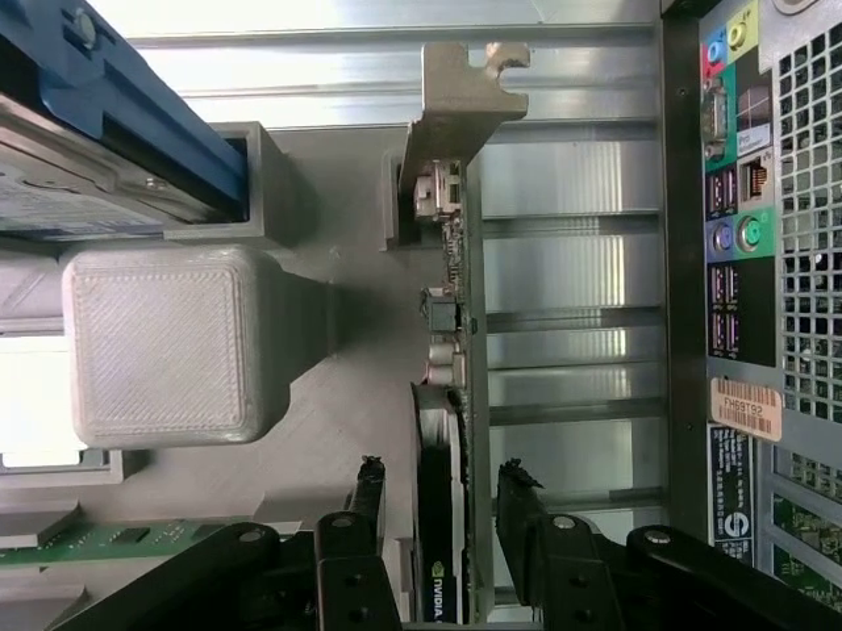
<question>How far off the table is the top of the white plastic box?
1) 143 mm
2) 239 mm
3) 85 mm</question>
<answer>1)</answer>
